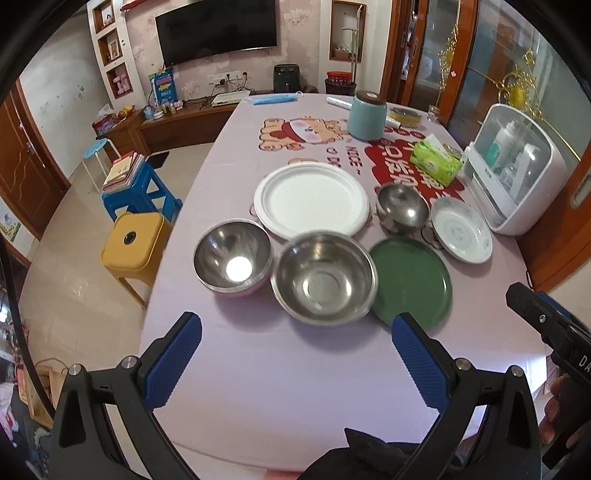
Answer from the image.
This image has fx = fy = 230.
depth to the green plate = 35.5 cm.
larger camera distance the spot at pixel [280, 195] or the spot at pixel [311, 60] = The spot at pixel [311, 60].
the patterned plate depth (from camera) = 41.7 cm.
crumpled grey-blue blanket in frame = False.
white plate position in the image = [311, 200]
the spot at pixel [413, 106] distance from lens = 107.0 cm.
